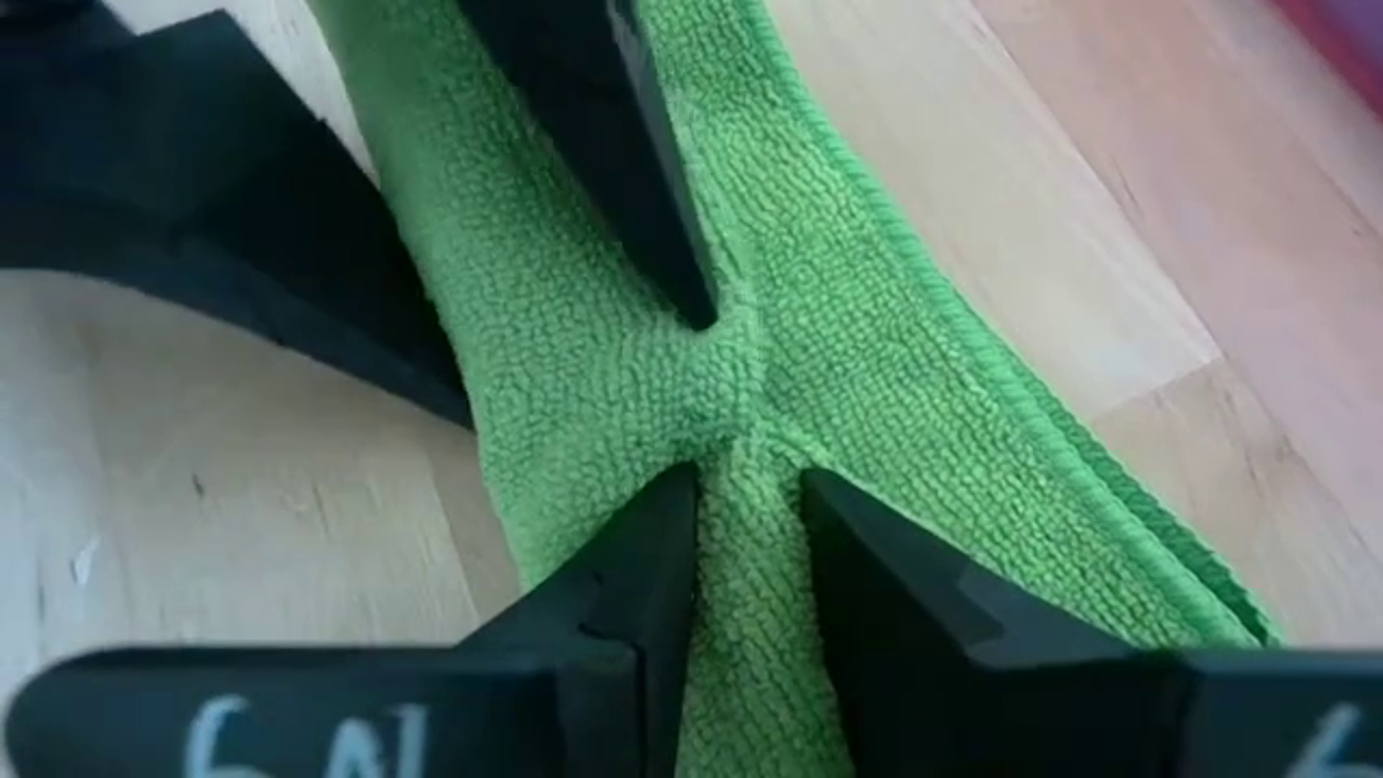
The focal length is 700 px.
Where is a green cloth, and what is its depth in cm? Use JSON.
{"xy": [852, 377], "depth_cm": 10.8}
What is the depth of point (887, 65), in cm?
12.4
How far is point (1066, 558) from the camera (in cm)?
10.0
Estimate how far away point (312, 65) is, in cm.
12.2
